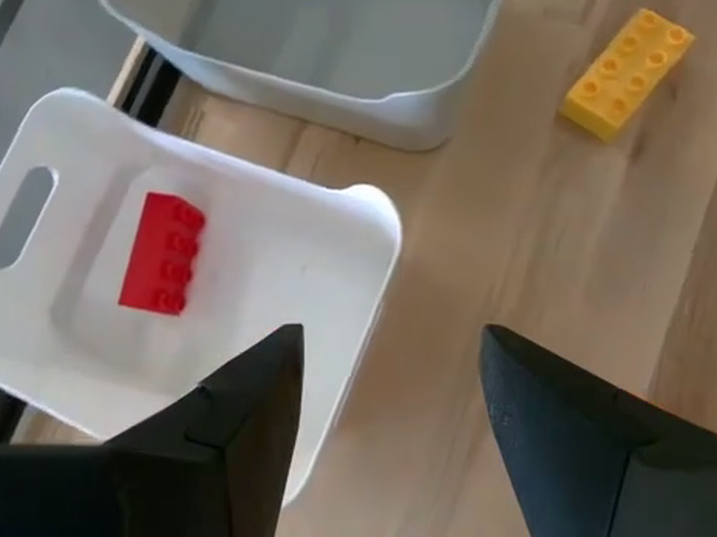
Question: Which horizontal direction in the camera image points from the red block @ (170,226) toward the yellow-orange block @ (606,96): right or left?
Answer: right

Question: Would the red block @ (170,226) be in the half of this photo touching the neighbouring image if the neighbour went on the right?
Answer: no

